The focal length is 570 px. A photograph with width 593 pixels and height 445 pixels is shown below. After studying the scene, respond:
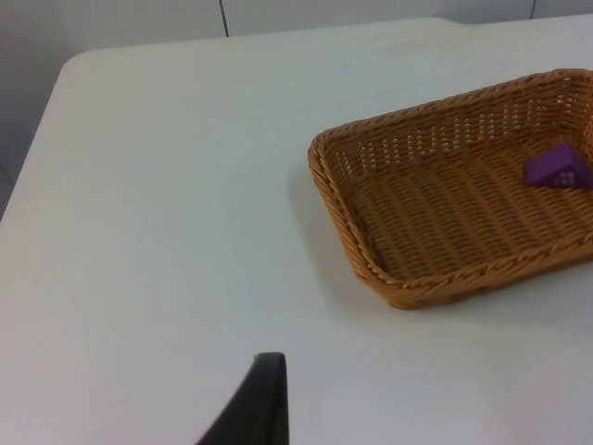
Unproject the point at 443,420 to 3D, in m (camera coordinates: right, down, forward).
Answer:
(0.102, 0.134, 0.408)

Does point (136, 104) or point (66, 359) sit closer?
point (66, 359)

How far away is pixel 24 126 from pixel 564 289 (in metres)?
0.81

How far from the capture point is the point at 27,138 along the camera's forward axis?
92.3 centimetres

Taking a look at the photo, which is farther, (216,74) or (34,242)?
(216,74)

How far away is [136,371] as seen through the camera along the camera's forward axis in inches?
17.85

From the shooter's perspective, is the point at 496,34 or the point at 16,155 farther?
the point at 16,155

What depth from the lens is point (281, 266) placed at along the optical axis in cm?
51.2

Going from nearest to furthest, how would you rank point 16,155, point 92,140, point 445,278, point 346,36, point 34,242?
1. point 445,278
2. point 34,242
3. point 92,140
4. point 346,36
5. point 16,155

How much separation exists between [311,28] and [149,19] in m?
0.22

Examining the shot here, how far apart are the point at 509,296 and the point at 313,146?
21.4 centimetres

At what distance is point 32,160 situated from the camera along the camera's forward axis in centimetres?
64.2

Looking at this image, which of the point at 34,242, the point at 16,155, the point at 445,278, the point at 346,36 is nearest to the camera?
the point at 445,278

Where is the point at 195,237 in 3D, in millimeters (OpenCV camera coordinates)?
(-100, 5, 544)

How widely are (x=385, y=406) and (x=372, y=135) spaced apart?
25.1 centimetres

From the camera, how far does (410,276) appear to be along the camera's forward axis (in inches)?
19.10

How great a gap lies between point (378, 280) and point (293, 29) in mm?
488

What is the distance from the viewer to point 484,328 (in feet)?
1.49

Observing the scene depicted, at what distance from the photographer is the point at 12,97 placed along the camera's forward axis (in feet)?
2.85

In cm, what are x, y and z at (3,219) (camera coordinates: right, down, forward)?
(-30.1, -1.4, 58.2)

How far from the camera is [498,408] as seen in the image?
41.1cm

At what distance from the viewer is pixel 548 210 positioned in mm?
522

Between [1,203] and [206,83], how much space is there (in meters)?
0.43
